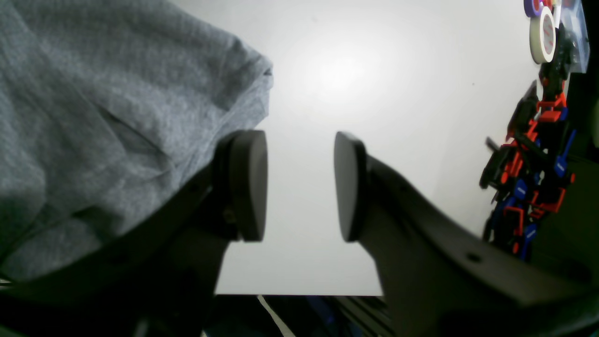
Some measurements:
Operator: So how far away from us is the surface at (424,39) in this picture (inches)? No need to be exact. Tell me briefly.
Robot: The surface at (424,39) sits about 14 inches away.
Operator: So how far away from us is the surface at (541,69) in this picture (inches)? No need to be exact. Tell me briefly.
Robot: The surface at (541,69) sits about 23 inches away.
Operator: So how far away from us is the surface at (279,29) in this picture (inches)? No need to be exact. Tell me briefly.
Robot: The surface at (279,29) sits about 9 inches away.
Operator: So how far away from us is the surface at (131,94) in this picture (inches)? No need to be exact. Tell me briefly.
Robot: The surface at (131,94) sits about 7 inches away.
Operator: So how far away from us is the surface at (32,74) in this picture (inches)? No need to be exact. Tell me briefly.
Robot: The surface at (32,74) sits about 6 inches away.
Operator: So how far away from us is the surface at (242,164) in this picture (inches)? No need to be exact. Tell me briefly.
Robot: The surface at (242,164) sits about 3 inches away.
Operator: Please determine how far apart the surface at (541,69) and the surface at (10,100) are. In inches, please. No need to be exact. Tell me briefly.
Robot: About 34 inches.
